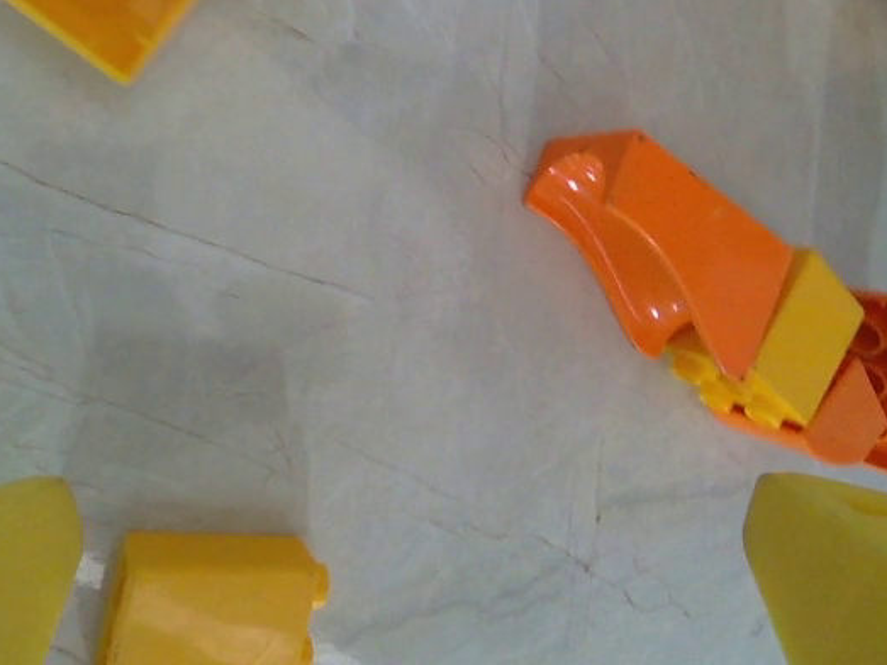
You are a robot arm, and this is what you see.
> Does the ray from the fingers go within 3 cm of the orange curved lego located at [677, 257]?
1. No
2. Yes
1
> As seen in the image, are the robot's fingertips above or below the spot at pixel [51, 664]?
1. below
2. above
2
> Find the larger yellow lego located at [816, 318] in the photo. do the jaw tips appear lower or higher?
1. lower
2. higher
1
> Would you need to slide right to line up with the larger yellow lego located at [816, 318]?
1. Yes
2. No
1
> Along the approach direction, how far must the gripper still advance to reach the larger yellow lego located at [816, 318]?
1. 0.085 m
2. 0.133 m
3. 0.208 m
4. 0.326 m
1
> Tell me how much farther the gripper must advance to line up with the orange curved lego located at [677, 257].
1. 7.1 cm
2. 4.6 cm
1
